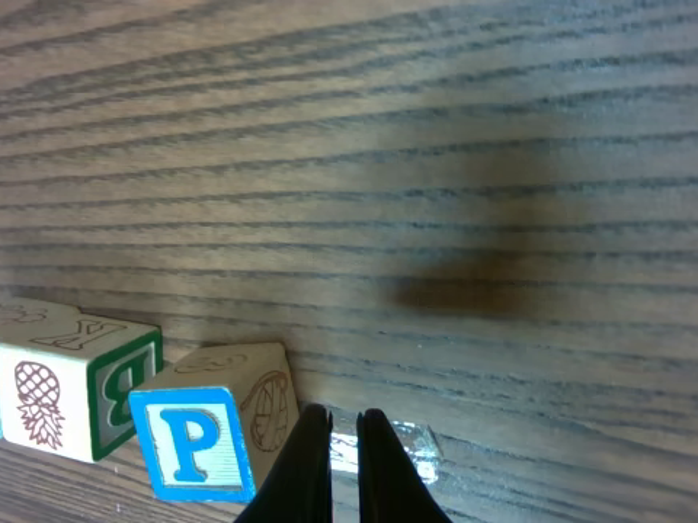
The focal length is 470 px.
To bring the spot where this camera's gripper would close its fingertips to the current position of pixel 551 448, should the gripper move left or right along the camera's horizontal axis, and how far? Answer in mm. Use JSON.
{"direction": "right", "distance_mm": 51}

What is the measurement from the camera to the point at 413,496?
2.39 inches

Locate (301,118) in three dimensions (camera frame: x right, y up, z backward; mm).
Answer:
(-12, 37, -122)

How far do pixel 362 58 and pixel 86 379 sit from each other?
10.7 centimetres

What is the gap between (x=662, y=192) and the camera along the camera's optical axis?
0.102 m

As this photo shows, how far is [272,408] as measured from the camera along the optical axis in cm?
12.4

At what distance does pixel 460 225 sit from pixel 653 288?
46 mm

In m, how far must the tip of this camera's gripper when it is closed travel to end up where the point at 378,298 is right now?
0.040

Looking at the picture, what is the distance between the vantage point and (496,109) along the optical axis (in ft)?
0.356

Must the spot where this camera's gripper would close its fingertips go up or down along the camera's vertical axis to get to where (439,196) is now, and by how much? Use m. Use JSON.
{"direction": "up", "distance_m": 0.050}

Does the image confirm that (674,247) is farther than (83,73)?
No

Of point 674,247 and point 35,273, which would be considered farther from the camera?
point 35,273

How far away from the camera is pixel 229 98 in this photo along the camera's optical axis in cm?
12.7

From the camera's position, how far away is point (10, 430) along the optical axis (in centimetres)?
13.1

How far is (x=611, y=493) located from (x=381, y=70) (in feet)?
0.398

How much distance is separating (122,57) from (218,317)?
3.11 inches

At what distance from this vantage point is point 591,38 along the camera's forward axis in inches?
3.96

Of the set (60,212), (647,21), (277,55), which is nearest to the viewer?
(647,21)

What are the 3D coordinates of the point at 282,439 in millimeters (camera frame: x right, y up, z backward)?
(-18, -48, -126)

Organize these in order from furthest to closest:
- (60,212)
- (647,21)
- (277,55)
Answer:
1. (60,212)
2. (277,55)
3. (647,21)

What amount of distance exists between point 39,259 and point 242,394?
93mm

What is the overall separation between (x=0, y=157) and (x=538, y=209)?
0.538 ft

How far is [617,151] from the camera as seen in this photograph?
0.339 feet

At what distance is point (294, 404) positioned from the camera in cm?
13.6

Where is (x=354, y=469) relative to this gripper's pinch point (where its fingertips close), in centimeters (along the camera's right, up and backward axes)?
(0.0, -2.7, -4.3)

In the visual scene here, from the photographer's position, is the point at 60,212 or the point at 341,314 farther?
the point at 60,212

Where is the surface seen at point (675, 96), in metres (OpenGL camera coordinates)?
(0.070, 0.035, -0.098)
